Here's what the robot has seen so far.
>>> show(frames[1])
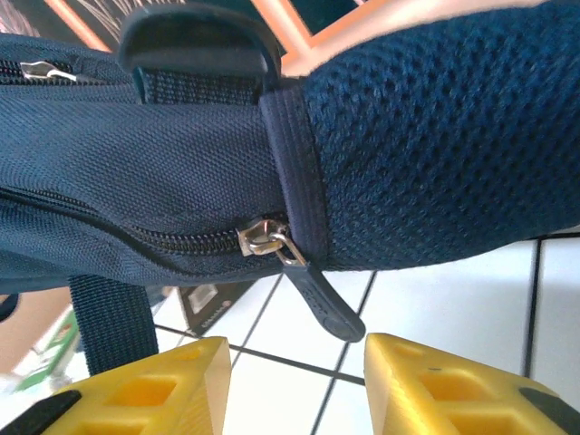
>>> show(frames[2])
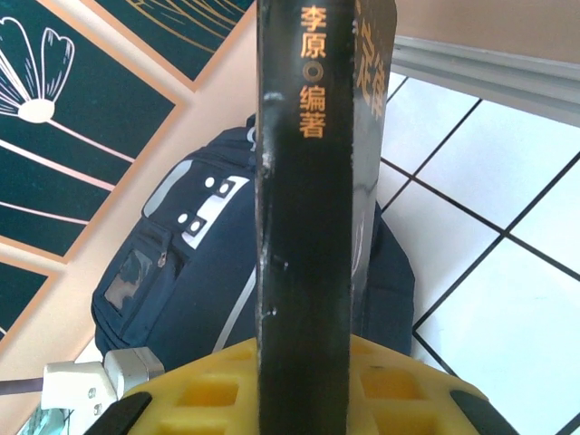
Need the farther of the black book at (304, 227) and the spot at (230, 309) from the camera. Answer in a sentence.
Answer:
Of the black book at (304, 227) and the spot at (230, 309), the camera is farther from the spot at (230, 309).
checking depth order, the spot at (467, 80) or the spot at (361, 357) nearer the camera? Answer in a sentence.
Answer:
Of the spot at (467, 80) and the spot at (361, 357), the camera is closer to the spot at (361, 357).
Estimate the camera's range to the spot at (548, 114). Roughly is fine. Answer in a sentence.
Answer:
Along the camera's viewing axis, the spot at (548, 114) is 28 cm out.
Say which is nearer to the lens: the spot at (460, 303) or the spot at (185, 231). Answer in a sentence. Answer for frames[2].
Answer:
Between the spot at (460, 303) and the spot at (185, 231), the one that comes first in depth is the spot at (460, 303).
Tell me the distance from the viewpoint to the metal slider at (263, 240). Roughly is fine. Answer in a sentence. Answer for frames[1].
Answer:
The metal slider at (263, 240) is at a depth of 8 cm.
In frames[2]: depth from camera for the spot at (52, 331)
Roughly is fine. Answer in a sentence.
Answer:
From the lens, the spot at (52, 331) is about 63 cm away.
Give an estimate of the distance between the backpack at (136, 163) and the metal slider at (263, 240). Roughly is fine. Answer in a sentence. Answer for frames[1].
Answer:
A string stretched from the backpack at (136, 163) to the metal slider at (263, 240) would measure 3 cm.
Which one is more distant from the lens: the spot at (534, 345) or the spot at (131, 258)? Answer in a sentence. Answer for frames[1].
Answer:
Between the spot at (131, 258) and the spot at (534, 345), the one that lies farther from the camera is the spot at (534, 345).
